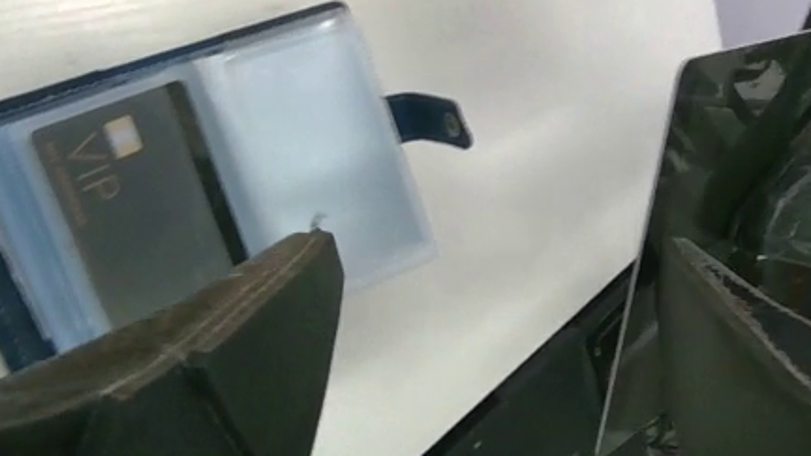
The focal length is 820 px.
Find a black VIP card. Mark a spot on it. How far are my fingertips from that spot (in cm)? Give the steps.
Where the fingertips would meet: pixel (493, 250), depth ~ 14.9 cm
Black VIP card: pixel (124, 154), depth ~ 24.1 cm
Ahead = object depth - fingertip depth = 24.1 - 14.9 = 9.2 cm
Right of the fingertips ~ -11.3 cm
Down from the fingertips ~ -1.8 cm
Straight-line distance = sqrt(ahead**2 + right**2 + down**2) = sqrt(9.2**2 + (-11.3)**2 + (-1.8)**2) = 14.7 cm
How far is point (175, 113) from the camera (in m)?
0.26
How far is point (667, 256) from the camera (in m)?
0.14
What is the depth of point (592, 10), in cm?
53.6
